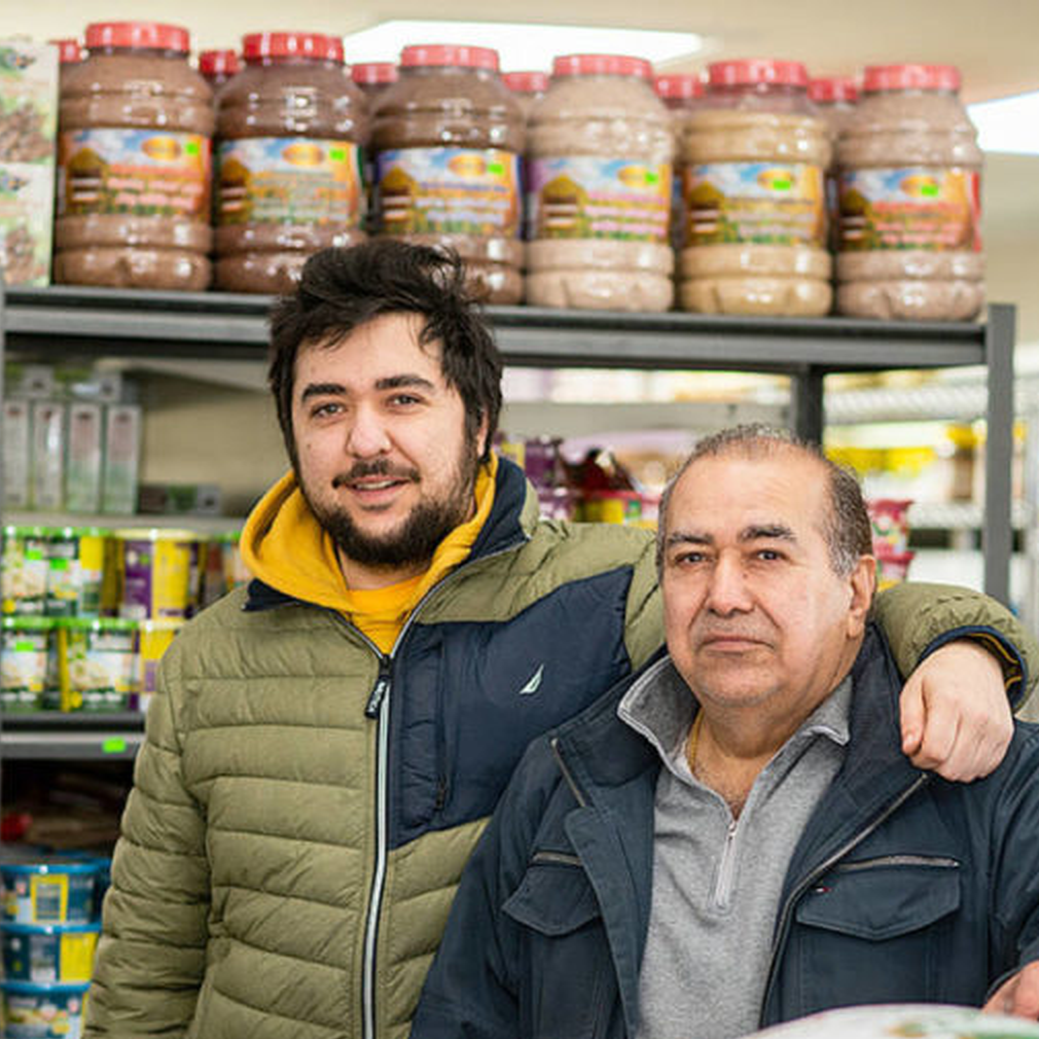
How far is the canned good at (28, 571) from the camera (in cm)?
368.8
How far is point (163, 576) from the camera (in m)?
3.768
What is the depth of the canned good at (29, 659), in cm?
369.7
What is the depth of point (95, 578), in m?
3.742
